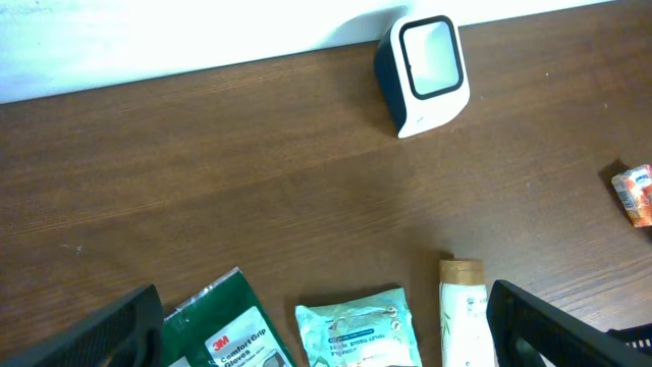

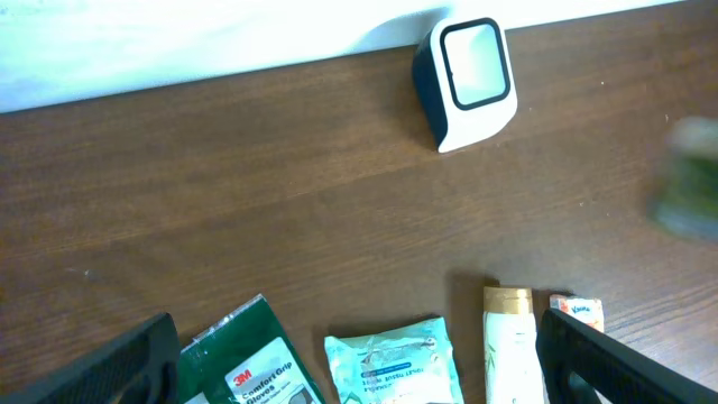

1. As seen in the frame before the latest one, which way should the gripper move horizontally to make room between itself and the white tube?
left
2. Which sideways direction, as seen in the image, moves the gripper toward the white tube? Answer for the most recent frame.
right
